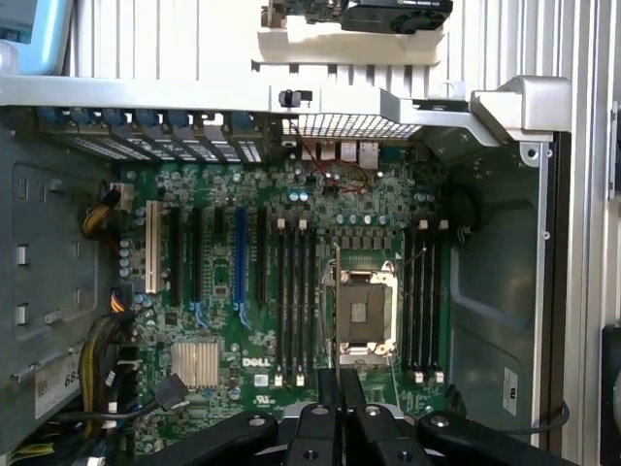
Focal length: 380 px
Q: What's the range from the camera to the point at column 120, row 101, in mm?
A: 216 mm
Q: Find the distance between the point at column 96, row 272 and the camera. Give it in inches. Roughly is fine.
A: 13 in
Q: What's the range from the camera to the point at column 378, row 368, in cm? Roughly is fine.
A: 38 cm
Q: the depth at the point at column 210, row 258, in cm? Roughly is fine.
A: 37 cm
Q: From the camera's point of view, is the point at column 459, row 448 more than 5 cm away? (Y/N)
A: Y
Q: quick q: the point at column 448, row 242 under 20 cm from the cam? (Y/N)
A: N
